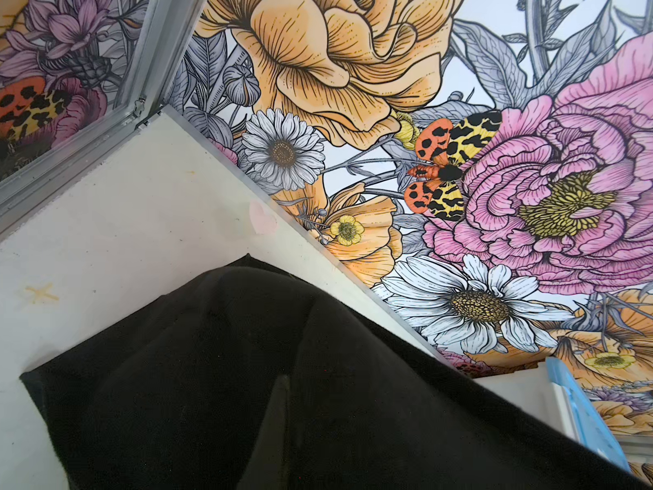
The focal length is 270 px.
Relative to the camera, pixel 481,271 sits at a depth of 500 mm.
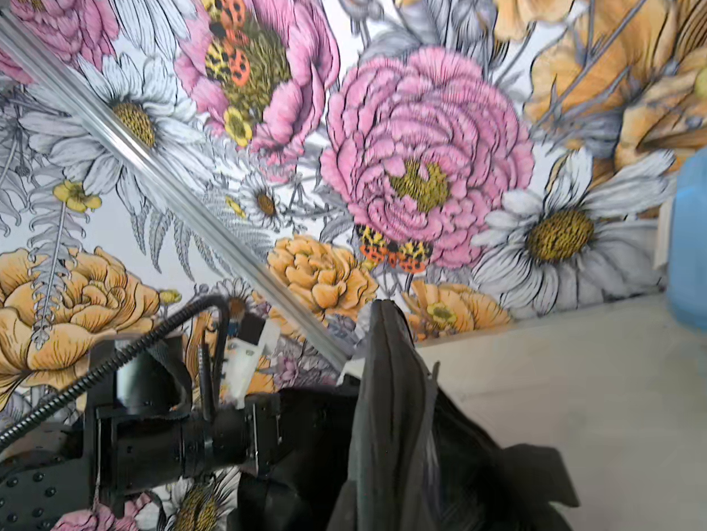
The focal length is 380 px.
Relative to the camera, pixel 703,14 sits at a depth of 364 mm.
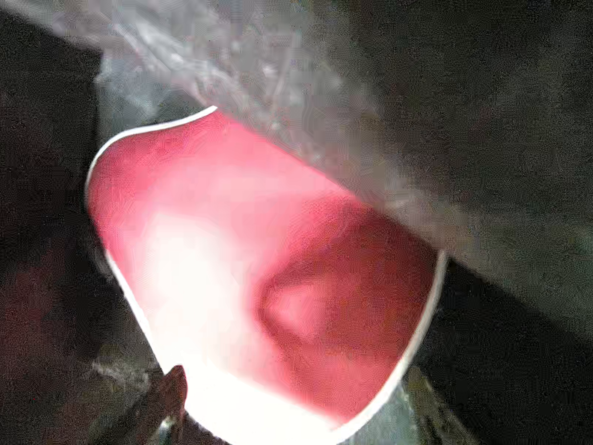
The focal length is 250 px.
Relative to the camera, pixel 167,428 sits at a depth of 79 mm.
